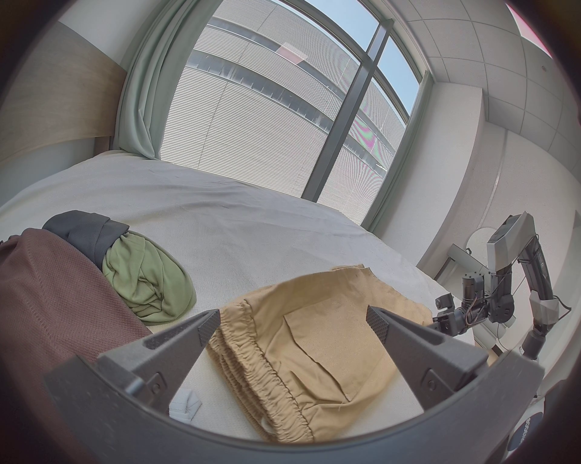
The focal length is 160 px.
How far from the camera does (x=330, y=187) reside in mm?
1535

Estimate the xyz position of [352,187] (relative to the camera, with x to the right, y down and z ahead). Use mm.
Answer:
(708, -506, 1666)

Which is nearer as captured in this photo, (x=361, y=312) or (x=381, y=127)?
(x=361, y=312)

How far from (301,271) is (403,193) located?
205.0 cm

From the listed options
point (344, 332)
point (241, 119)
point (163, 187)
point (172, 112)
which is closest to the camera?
point (344, 332)

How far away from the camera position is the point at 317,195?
58.32 inches

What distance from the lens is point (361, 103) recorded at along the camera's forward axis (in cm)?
112.8

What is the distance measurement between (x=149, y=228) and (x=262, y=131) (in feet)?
3.606

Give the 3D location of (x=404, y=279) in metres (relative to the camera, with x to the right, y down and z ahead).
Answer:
(0.486, 0.199, 0.560)

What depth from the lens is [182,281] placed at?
6.70 inches

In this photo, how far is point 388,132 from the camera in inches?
59.92

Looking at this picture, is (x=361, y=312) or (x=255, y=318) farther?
(x=361, y=312)

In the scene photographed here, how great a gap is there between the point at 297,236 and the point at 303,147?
3.600 feet

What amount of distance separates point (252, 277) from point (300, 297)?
10.4 centimetres

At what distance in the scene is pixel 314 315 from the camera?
0.675 ft

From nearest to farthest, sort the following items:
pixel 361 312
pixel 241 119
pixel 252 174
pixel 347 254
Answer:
pixel 361 312 < pixel 347 254 < pixel 241 119 < pixel 252 174

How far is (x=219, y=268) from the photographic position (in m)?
0.251

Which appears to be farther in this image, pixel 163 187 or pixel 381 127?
pixel 381 127

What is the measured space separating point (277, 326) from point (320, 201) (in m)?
1.490

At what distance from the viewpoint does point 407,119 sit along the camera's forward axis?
5.154 ft

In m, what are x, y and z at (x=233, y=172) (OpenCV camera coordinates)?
(-0.427, -0.448, 1.098)

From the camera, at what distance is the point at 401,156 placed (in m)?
1.560

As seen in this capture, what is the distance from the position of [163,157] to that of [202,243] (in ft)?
3.087
